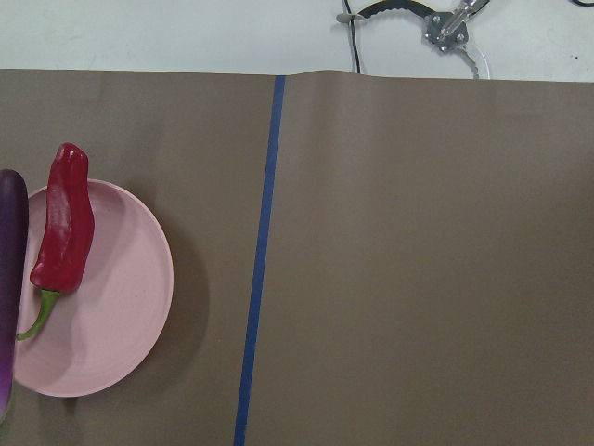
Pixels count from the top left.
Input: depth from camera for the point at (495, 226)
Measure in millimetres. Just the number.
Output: 378
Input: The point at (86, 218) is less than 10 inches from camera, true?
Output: No
